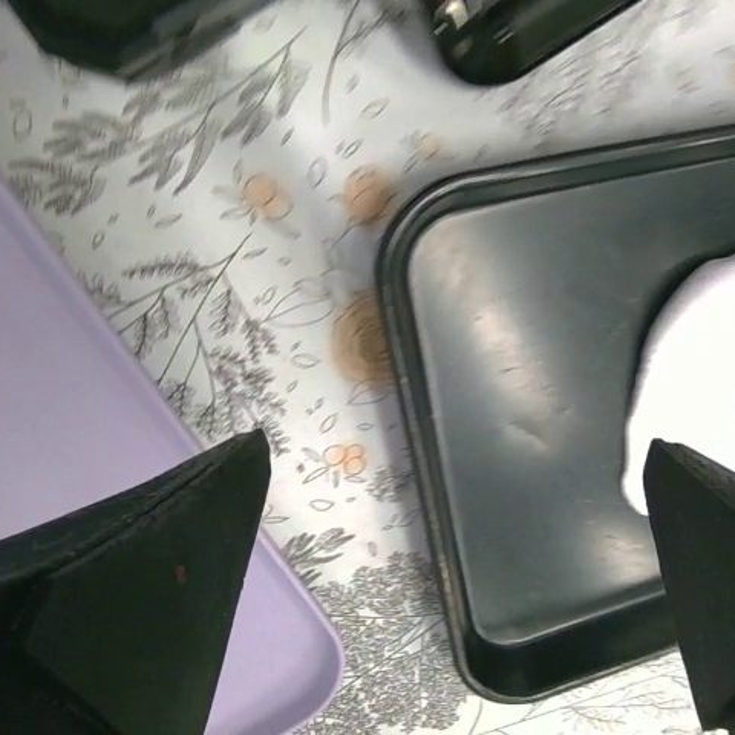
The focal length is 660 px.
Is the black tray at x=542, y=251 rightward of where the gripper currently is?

Yes

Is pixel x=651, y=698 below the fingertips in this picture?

Yes.

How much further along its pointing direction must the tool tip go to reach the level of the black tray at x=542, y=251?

13.0 cm from the fingertips.

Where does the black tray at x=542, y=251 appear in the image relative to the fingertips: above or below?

In the image, the black tray at x=542, y=251 is above the fingertips.

